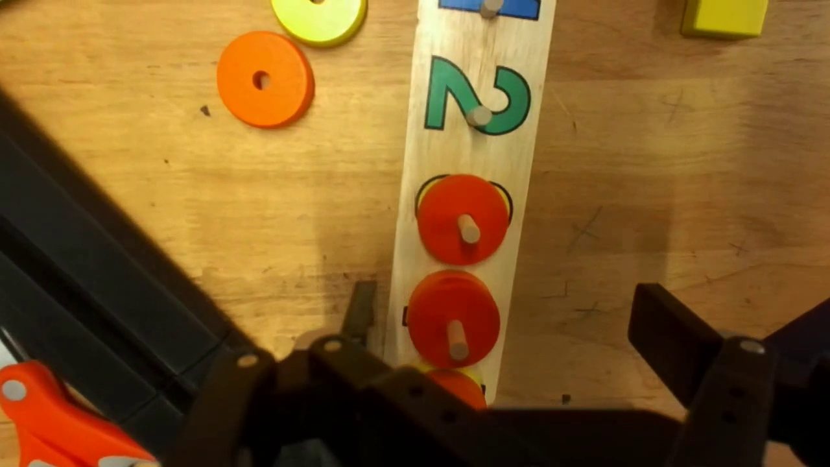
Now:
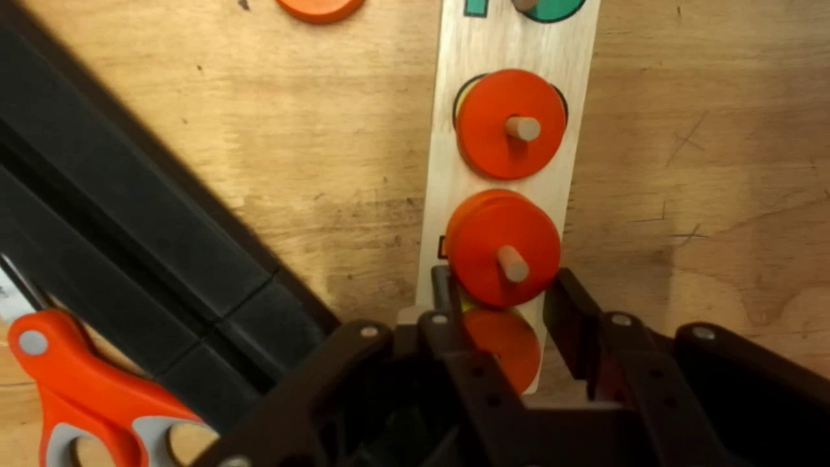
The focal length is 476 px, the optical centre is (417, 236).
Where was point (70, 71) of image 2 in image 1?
[54, 168]
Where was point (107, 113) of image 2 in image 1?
[84, 203]
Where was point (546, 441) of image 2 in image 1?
on the gripper
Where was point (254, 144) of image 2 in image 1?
[212, 225]
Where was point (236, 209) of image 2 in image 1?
[195, 278]
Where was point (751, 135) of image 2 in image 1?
[639, 229]
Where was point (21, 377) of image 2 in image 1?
[3, 418]
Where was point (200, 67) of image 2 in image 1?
[166, 161]
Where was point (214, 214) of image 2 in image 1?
[174, 286]
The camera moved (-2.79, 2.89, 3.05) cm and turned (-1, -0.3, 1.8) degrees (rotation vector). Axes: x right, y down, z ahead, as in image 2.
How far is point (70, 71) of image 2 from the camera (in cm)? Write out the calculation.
In image 1: (54, 168)
Lens distortion: small
With the camera's turn undone = (54, 168) rotated by (1, 0.3, -1.8) degrees = (55, 171)
Disparity in y = 171 - 71 = 100 px
Pixels from centre = 171 - 236 = -65 px
Depth = (focal length * move down - pixels from centre * move ahead) / disparity = (476 * 2.89 - (-65) * 3.05) / 100 = (1375.64 - (-198.25)) / 100 = 1573.89 / 100 = 15.7 cm
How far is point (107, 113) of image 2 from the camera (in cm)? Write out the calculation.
In image 1: (84, 203)
Lens distortion: small
With the camera's turn undone = (84, 203) rotated by (1, 0.3, -1.8) degrees = (86, 205)
Disparity in y = 205 - 113 = 92 px
Pixels from centre = 205 - 236 = -31 px
Depth = (focal length * move down - pixels from centre * move ahead) / disparity = (476 * 2.89 - (-31) * 3.05) / 92 = (1375.64 - (-94.55)) / 92 = 1470.19 / 92 = 16.0 cm
